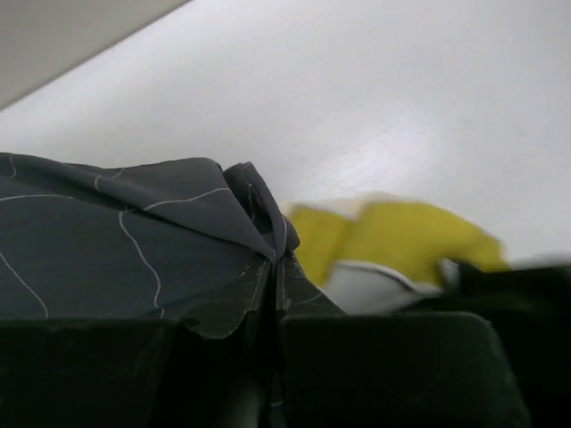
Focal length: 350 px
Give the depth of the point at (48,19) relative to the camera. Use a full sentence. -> The estimated depth of the point at (48,19) from the camera is 16 inches.
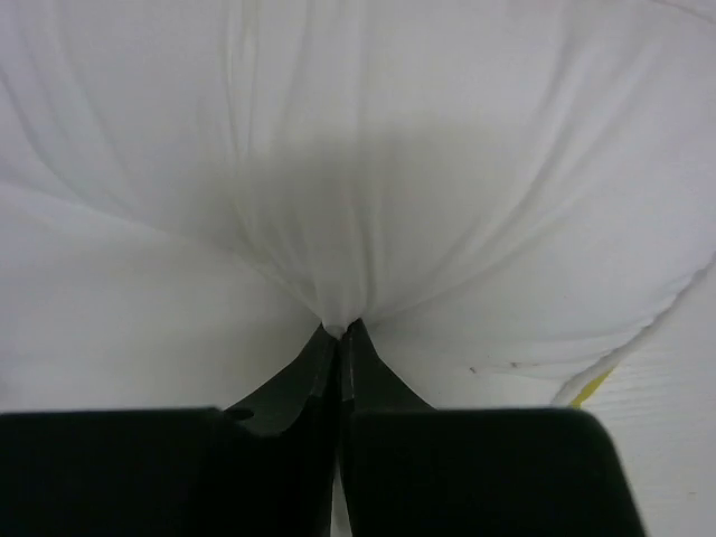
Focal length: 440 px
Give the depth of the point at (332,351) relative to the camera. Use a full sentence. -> The estimated depth of the point at (332,351) from the camera is 4 inches.
